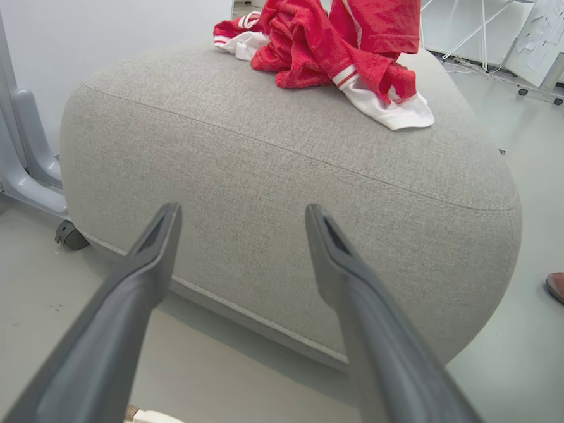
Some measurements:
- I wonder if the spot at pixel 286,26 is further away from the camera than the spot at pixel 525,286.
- no
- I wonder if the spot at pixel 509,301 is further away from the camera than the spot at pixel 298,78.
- yes
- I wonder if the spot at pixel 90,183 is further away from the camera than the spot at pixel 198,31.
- no
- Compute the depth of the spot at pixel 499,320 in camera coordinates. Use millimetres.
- Depth: 624 millimetres.
